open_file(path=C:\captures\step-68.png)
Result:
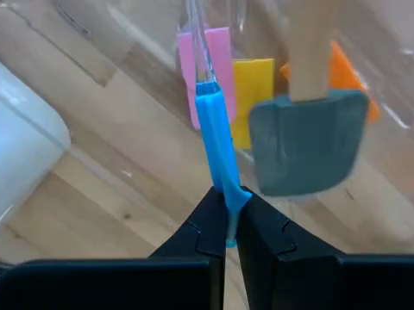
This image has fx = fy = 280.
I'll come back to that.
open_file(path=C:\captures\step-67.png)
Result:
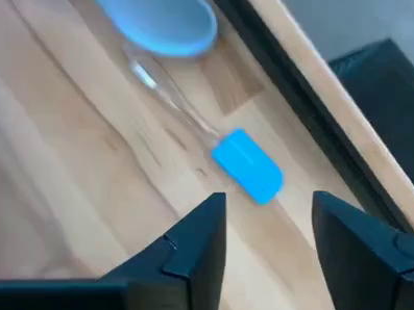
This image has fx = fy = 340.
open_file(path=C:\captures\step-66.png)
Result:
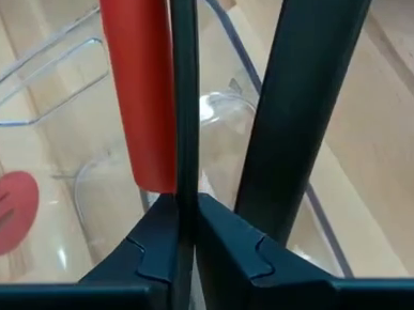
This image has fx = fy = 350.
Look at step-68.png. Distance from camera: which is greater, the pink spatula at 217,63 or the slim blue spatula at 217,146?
the pink spatula

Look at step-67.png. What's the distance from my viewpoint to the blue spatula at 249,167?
Its depth is about 27.0 centimeters.

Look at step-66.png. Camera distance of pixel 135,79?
Depth: 10.1 centimeters.

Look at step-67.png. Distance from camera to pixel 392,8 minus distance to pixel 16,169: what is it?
Close to 69.5 centimeters.

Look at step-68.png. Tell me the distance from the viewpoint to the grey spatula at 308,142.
It's roughly 15.7 centimeters from the lens.

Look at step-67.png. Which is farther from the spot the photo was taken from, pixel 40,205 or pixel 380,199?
It would be pixel 40,205.

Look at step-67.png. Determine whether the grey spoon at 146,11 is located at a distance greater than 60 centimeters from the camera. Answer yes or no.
No

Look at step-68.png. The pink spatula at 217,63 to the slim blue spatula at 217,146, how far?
Roughly 8.1 centimeters.

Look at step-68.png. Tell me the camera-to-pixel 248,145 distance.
Looks like 18.5 centimeters.

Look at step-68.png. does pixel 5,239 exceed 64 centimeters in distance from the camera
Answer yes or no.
No

